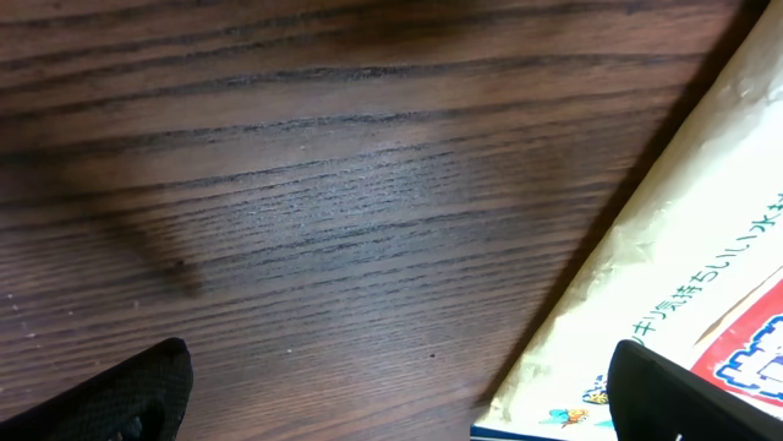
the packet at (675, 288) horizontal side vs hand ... Right.
